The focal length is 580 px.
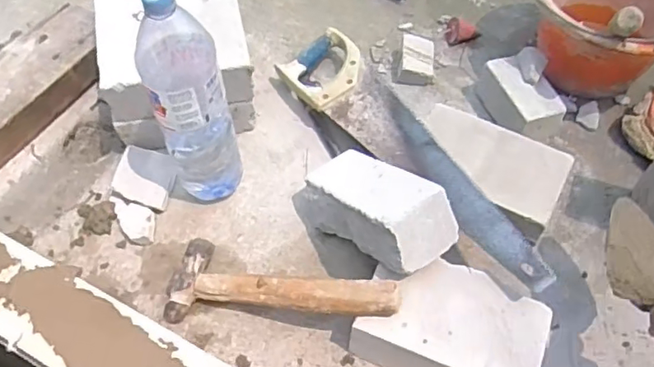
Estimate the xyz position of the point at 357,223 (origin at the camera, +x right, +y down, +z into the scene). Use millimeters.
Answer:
(36, 46, 670)

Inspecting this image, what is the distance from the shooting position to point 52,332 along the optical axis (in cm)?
50.1

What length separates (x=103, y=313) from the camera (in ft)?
1.680

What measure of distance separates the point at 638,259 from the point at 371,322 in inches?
11.65

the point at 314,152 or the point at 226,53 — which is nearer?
the point at 226,53

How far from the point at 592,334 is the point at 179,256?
0.534 metres

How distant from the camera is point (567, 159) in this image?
74.0 cm

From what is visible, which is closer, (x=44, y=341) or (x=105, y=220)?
(x=44, y=341)

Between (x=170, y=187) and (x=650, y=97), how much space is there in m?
0.719

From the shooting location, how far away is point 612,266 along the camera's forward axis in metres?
0.619

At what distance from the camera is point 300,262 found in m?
0.768

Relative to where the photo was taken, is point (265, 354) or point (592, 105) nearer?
point (265, 354)

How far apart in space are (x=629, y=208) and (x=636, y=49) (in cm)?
22.8

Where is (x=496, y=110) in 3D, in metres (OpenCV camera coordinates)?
(0.262, -0.113, 0.893)

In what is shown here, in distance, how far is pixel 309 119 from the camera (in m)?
0.904

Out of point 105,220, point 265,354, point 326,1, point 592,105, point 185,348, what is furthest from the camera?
point 326,1

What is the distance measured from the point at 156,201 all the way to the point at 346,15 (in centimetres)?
47.8

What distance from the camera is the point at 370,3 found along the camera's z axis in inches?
40.78

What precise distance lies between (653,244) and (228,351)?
1.643 feet

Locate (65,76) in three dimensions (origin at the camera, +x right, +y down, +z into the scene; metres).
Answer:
(-0.401, -0.165, 0.886)

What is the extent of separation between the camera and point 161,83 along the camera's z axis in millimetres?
624

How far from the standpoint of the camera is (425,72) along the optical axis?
90.9 centimetres

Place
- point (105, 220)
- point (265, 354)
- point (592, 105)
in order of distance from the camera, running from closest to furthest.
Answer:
point (265, 354) → point (105, 220) → point (592, 105)
